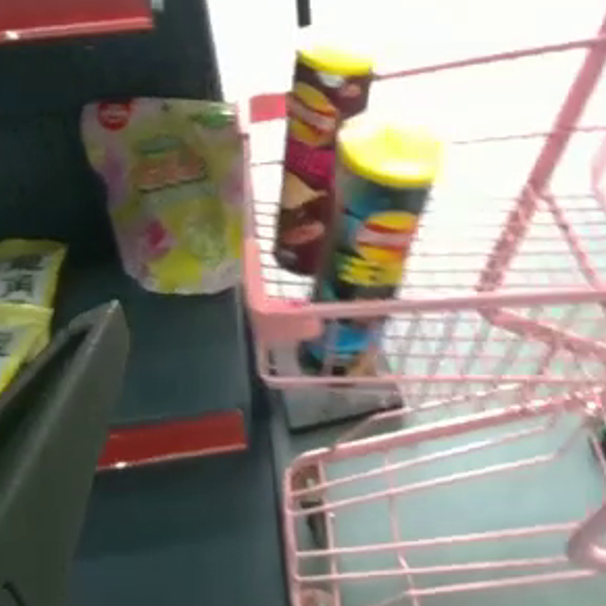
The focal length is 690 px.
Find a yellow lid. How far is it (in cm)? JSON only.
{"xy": [388, 153], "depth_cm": 41.1}
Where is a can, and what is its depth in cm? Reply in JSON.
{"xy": [332, 71], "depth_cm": 49.9}
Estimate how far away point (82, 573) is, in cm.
97.3
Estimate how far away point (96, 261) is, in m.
0.817
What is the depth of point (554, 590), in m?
1.062
